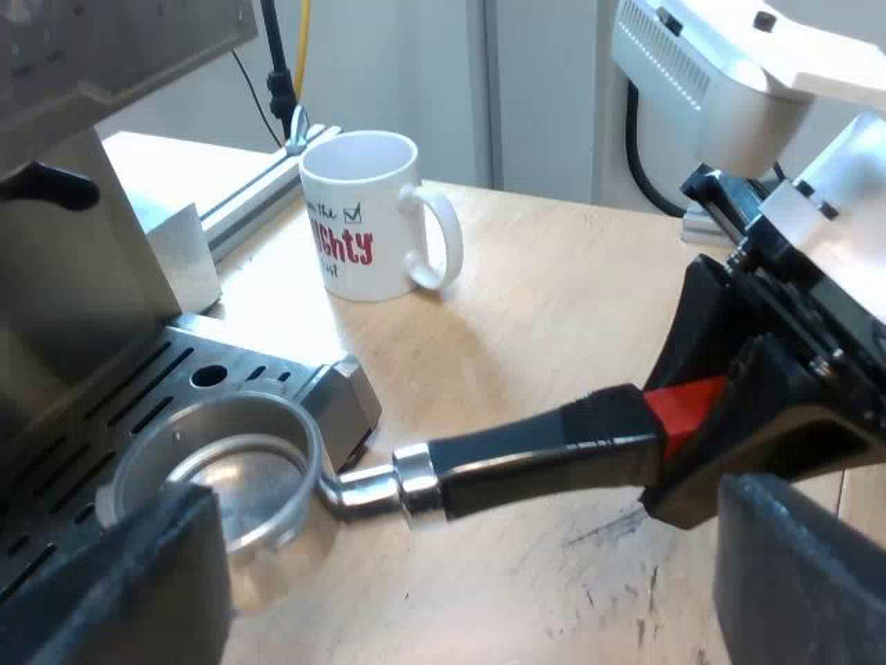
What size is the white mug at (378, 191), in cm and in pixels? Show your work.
Physical size ≈ 11.8 cm
Opposite edges: (366, 130), (398, 293)
Size in the image = √((398 - 366)² + (293 - 130)²) = 166 px
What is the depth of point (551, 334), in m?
0.549
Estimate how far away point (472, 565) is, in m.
0.406
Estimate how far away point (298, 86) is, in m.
1.053
